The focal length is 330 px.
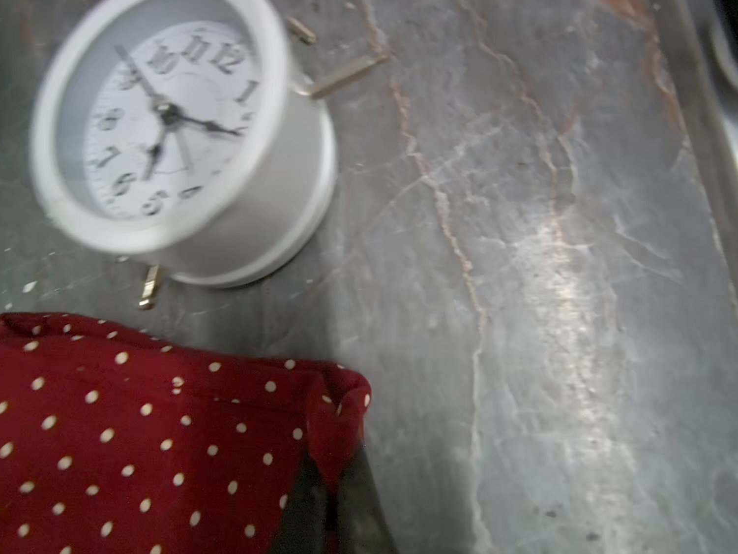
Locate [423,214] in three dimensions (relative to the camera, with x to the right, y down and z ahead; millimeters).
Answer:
(18, -21, 115)

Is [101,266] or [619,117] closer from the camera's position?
[619,117]

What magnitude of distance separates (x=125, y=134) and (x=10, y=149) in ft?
0.429

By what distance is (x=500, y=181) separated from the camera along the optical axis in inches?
4.44

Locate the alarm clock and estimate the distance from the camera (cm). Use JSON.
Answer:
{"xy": [169, 133], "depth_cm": 9.1}

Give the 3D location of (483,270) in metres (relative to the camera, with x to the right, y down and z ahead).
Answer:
(0.036, -0.002, 0.110)

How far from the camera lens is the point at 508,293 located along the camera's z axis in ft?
0.357

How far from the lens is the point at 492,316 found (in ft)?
0.356

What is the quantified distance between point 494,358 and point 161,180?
0.365ft

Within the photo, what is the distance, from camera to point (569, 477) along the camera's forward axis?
0.101 metres

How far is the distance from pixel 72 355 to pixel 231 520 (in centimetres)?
7.7

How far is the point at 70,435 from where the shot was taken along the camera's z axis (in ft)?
0.342

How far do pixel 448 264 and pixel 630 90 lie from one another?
0.246ft

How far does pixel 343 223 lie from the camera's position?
119 millimetres

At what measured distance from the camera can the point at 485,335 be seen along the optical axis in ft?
0.355

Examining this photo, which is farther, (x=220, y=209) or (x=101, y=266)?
(x=101, y=266)

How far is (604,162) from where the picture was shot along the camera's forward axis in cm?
10.9

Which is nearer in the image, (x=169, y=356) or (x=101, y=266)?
(x=169, y=356)
